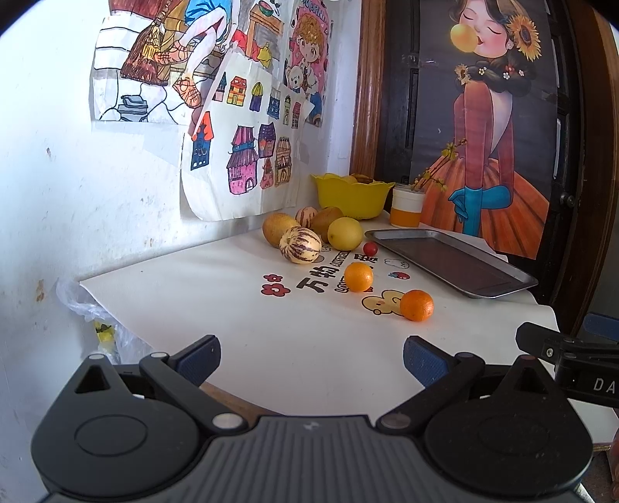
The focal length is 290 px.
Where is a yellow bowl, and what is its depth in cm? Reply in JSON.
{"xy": [362, 201], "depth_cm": 63.9}
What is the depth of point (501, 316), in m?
0.281
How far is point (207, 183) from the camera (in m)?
0.356
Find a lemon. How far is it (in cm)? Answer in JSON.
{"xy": [344, 233], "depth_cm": 42.9}
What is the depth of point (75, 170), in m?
0.176
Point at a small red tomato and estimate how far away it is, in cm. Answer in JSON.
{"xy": [370, 248], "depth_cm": 43.5}
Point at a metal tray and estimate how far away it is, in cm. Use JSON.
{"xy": [480, 274], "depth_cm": 39.8}
